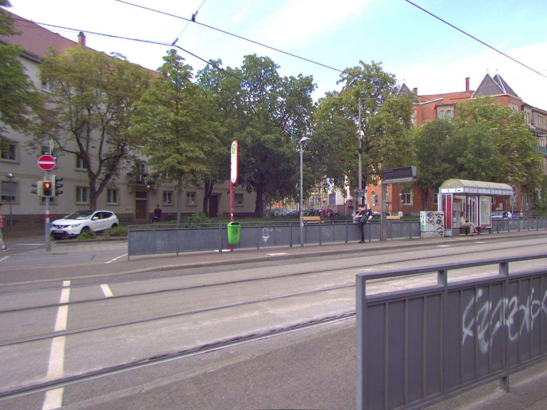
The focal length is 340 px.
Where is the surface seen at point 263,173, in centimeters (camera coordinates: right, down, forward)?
(-74, -244, 2693)

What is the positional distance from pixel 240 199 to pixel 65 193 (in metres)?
20.7

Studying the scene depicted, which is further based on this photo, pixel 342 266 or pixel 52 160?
pixel 52 160

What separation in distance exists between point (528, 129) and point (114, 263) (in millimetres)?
58342

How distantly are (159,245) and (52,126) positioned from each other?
26147 mm

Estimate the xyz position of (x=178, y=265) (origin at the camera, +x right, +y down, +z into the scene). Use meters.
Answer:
(-2.40, 1.49, 8.72)

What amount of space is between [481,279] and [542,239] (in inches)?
464

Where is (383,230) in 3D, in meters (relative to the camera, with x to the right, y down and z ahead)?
(5.18, 1.16, 15.53)

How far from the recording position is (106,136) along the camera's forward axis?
31.9 metres

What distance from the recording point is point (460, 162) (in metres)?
35.9

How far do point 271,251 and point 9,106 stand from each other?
635 inches

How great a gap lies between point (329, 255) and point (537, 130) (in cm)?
5254

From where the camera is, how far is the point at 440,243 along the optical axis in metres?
13.5

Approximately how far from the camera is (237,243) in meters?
11.8

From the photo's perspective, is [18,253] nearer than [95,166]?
Yes

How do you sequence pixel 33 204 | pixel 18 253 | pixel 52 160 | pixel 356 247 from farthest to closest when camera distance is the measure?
pixel 33 204, pixel 52 160, pixel 18 253, pixel 356 247

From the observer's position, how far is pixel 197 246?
36.3 ft

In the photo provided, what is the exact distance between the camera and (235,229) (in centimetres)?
1138

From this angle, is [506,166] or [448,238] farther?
[506,166]

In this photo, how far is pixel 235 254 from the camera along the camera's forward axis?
10.0m

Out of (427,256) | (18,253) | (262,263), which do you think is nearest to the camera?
(262,263)

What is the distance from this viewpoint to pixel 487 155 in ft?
100

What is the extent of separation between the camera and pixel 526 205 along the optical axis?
4913 cm
